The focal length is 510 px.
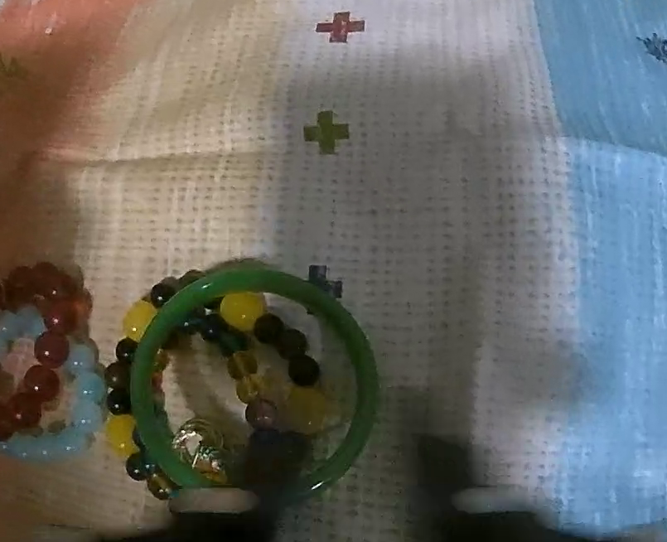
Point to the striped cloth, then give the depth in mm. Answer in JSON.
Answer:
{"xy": [655, 239], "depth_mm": 147}

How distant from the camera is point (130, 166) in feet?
0.62

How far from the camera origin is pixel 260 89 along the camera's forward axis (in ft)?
0.62

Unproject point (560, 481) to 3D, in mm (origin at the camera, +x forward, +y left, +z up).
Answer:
(131, -67, -62)

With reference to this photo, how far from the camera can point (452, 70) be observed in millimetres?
179

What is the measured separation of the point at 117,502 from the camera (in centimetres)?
15.0

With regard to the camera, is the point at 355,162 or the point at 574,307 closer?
the point at 574,307

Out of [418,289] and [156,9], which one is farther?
[156,9]

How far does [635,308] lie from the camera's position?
0.14 metres

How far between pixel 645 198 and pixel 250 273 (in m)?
0.14

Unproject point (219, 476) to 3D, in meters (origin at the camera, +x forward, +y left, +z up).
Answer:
(0.148, 0.036, -0.064)

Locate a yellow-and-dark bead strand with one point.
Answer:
(233, 355)

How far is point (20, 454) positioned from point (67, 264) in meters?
0.07

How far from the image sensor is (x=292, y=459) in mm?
146

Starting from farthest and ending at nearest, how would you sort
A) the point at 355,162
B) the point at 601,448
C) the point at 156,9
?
the point at 156,9
the point at 355,162
the point at 601,448

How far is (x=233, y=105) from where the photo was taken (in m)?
0.19

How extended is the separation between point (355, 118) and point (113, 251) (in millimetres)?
102

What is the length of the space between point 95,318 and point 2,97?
14.8 centimetres

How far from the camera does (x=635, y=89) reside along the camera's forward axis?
16.6 cm
